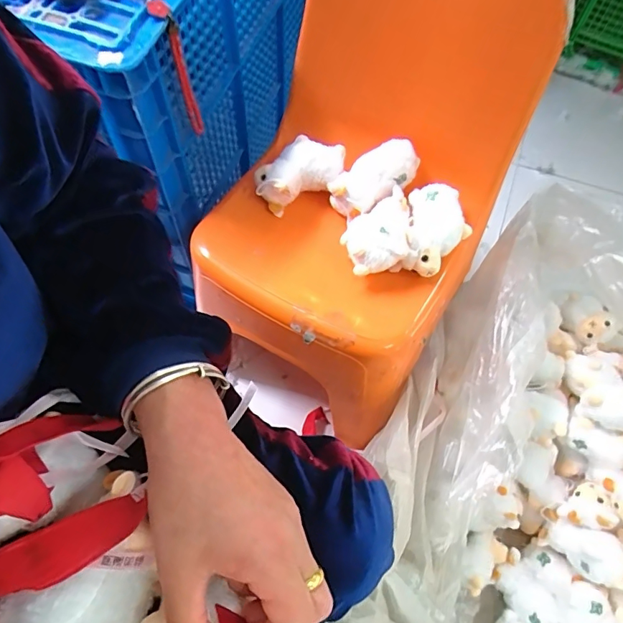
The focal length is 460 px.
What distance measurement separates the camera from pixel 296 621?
8.74 inches

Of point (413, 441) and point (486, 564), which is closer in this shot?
point (413, 441)

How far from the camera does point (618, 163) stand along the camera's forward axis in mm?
1348

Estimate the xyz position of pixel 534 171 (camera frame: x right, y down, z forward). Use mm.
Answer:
(544, -336, 1177)

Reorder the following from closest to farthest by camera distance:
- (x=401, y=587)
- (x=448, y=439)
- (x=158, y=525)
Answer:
1. (x=158, y=525)
2. (x=401, y=587)
3. (x=448, y=439)

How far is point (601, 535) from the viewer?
2.053 ft

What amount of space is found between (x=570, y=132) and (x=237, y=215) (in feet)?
3.825

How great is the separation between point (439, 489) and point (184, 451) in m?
0.509

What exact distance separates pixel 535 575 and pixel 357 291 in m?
0.517

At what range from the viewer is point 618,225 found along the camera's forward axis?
723mm

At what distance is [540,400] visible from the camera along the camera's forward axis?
69.0cm

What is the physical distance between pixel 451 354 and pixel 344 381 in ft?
0.790

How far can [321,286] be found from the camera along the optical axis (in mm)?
586

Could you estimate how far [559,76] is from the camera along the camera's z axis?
132.5 centimetres

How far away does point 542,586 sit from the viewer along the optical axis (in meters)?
0.661

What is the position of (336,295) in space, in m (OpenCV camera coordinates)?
(0.031, -0.017, 0.578)

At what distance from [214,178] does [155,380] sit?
534mm

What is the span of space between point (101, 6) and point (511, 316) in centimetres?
60.0

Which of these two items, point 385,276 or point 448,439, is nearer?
point 385,276

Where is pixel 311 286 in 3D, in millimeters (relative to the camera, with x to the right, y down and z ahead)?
(0, -29, 584)

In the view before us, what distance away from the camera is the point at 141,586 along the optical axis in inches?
10.10

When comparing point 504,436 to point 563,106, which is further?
point 563,106

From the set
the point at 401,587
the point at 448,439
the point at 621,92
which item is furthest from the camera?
the point at 621,92
